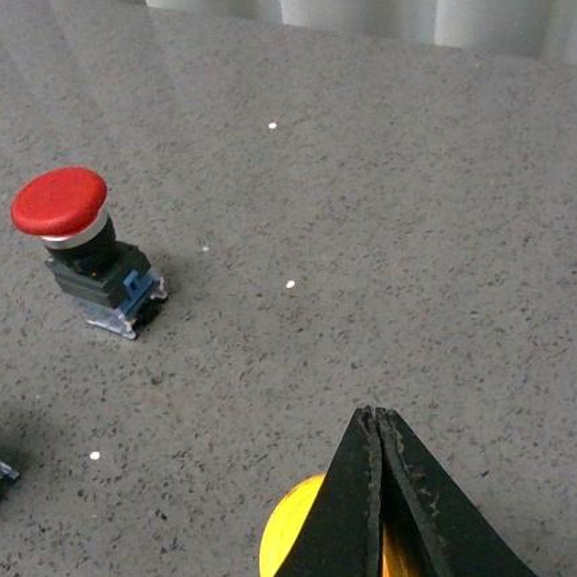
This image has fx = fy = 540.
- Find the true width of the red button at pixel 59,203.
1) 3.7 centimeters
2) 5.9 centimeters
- 1
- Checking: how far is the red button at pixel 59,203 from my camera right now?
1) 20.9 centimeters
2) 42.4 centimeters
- 1
